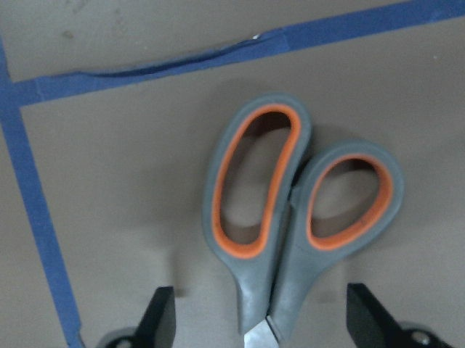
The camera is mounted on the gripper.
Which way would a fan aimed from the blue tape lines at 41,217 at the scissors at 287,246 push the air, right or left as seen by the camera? Right.
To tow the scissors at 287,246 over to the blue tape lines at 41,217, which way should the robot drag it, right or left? Left.
